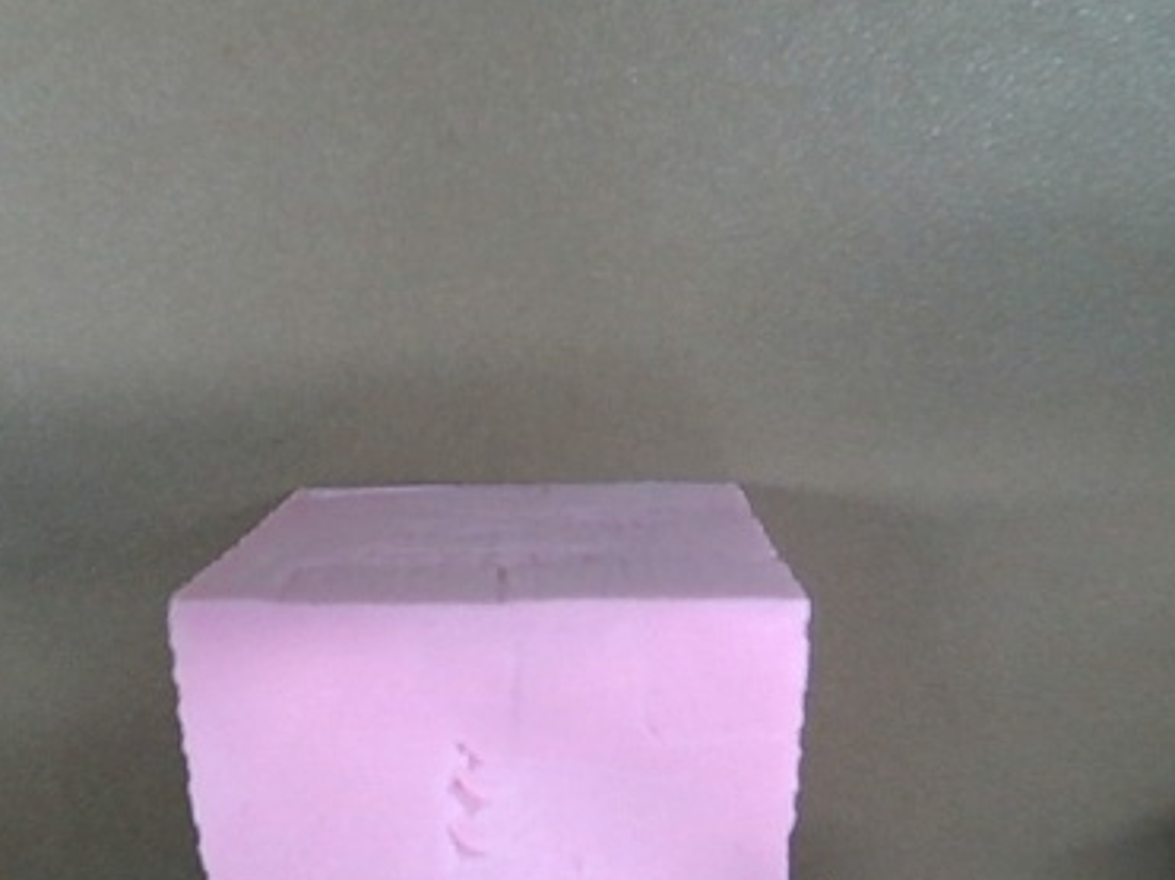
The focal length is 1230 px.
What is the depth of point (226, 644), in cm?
12.3
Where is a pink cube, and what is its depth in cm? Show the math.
Pixel: (486, 818)
Endpoints: (194, 823), (793, 823)
Size in pixels = 793 - 194 = 599 px
Actual size ≈ 6.1 cm
Depth = focal length * actual size / size in pixels = 1230 * 6.1 / 599 = 12.5 cm
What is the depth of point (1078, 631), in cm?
17.4
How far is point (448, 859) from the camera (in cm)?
12.5
